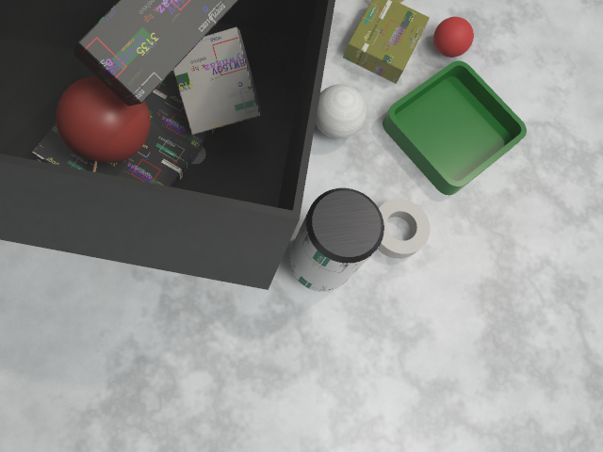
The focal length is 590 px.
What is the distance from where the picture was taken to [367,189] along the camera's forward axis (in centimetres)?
63.8

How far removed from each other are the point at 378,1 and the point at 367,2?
35mm

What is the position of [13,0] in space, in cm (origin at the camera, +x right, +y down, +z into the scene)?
(-31.9, -25.0, 64.4)

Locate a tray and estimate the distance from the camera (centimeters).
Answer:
[453, 127], 67.4 centimeters

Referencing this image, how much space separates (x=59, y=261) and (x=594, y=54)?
0.663 metres

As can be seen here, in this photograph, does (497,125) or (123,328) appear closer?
(123,328)

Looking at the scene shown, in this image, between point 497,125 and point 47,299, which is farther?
point 497,125

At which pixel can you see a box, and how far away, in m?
(217, 83), 0.567 m

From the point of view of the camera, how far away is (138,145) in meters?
0.544

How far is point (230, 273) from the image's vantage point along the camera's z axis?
54.8cm

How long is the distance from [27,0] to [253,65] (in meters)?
0.261

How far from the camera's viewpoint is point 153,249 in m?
0.508

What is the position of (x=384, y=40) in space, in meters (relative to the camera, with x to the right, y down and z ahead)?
(0.093, -0.207, 0.667)

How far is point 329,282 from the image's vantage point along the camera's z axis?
21.68 inches

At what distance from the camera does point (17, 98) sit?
2.000 ft

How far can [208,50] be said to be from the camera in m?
0.561

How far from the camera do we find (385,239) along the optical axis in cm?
60.3

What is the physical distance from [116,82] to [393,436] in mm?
401

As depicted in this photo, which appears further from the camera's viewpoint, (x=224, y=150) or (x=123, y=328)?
(x=224, y=150)
